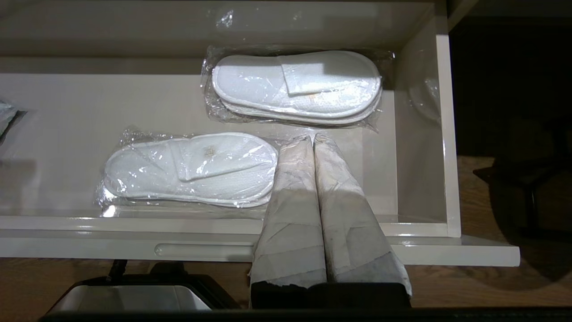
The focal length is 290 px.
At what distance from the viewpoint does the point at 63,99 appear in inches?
18.93

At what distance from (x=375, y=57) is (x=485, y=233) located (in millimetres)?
669

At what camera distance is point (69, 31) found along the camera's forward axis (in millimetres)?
408

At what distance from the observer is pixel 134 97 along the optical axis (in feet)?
1.576

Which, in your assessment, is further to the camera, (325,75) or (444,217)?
(325,75)

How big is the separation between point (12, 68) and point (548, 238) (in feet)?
4.013

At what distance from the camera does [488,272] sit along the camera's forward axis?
2.663 ft

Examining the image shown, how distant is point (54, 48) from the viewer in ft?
1.534

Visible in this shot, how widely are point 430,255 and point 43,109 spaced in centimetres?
61.0

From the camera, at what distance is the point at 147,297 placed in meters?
0.567

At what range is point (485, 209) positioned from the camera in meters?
0.813

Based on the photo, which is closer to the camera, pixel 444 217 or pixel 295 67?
pixel 444 217

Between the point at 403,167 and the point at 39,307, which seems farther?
the point at 39,307

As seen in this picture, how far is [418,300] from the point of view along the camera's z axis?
80.1 cm

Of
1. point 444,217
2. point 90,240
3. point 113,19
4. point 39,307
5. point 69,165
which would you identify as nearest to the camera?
point 90,240

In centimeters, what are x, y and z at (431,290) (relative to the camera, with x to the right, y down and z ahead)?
(40.3, 36.3, 80.6)

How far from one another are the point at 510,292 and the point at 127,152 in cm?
103.1

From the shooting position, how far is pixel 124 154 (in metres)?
0.439

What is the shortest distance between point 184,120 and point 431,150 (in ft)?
1.217

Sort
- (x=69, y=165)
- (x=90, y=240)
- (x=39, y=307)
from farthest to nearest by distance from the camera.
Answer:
1. (x=39, y=307)
2. (x=69, y=165)
3. (x=90, y=240)

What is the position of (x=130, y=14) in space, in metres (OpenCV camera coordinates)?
(-0.203, -0.189, 0.362)

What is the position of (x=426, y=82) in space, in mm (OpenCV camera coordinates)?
(167, -97, 345)

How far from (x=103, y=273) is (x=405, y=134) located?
907 mm
